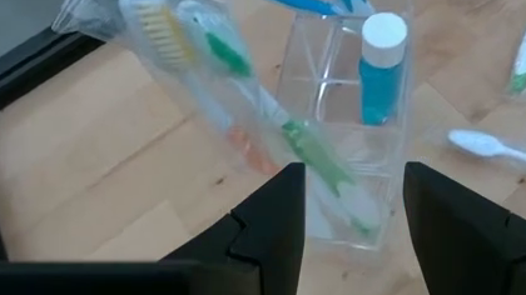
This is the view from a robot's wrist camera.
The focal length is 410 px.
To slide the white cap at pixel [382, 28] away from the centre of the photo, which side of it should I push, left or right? left
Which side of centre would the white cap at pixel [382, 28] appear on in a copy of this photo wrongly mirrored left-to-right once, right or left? left
